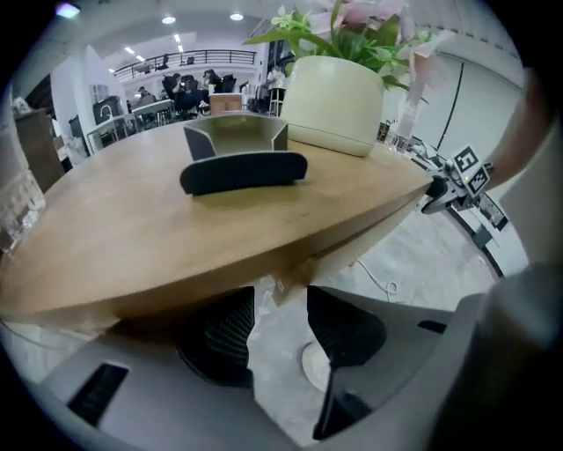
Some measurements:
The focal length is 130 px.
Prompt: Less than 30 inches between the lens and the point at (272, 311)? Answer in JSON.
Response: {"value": true}

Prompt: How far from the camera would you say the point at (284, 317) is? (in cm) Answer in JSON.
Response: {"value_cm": 38.2}

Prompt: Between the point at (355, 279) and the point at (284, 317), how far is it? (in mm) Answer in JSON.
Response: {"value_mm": 333}

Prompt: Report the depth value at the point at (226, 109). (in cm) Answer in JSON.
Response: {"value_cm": 186.2}

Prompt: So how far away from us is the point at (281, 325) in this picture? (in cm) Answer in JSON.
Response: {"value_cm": 36.4}

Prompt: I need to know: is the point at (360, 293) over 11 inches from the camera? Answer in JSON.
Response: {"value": true}

